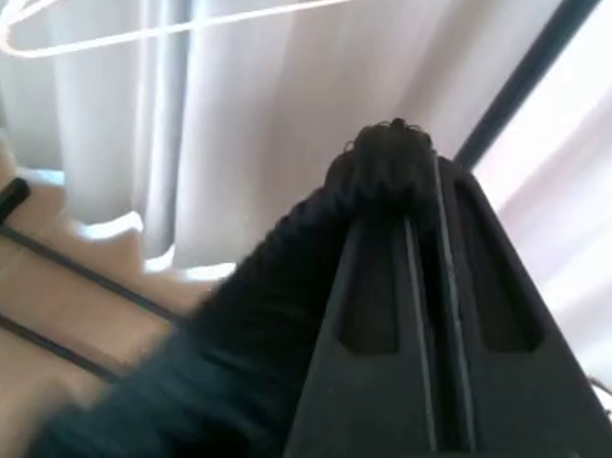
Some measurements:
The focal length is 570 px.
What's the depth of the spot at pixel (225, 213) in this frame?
around 117.6 cm

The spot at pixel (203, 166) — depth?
around 107.6 cm

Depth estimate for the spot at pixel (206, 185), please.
around 112.0 cm

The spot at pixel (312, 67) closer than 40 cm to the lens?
no

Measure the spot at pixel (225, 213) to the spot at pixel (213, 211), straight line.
around 2.9 cm

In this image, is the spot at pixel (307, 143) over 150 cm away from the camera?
no

